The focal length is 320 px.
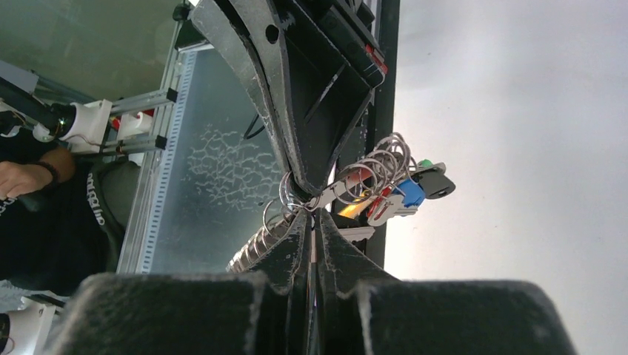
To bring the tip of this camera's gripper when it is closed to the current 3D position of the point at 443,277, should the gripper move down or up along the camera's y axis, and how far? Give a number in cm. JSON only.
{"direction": "down", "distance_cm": 10.8}

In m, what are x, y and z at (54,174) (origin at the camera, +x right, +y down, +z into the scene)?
(-0.679, -0.009, 0.815)

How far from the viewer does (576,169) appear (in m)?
0.355

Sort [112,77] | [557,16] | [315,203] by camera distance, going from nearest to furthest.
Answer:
[315,203] < [557,16] < [112,77]

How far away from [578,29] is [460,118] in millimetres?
169

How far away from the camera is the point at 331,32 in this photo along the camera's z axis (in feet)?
0.562

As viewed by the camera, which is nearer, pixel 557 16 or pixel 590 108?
pixel 590 108

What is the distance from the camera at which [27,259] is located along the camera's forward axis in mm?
793

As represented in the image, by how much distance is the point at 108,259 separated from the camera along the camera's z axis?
83.5cm

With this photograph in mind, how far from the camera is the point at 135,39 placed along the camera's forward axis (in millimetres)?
1464

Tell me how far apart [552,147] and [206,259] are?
56.8 centimetres

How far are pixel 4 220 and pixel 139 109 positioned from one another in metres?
0.405

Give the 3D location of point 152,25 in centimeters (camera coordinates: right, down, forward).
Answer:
(-72.6, -67.4, 139.6)

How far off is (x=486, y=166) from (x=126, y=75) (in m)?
1.813

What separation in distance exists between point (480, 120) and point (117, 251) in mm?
883

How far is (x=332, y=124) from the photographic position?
170mm

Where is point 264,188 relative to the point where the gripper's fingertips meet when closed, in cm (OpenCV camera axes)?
(-9.1, 0.3, 41.7)

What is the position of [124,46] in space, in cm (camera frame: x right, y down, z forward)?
(-91.6, -62.8, 150.4)

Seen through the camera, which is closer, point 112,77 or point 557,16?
point 557,16

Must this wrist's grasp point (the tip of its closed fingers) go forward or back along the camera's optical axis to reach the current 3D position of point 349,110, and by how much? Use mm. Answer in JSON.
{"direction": "forward", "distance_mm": 30}

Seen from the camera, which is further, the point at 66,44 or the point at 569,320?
the point at 66,44

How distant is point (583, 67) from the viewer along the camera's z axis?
0.375m

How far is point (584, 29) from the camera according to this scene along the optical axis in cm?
38.5

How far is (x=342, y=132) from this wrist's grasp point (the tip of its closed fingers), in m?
0.049

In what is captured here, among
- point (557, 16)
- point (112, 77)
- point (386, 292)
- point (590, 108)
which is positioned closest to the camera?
point (386, 292)

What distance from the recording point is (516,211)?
37.4 cm

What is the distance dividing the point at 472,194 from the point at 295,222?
13.78 inches
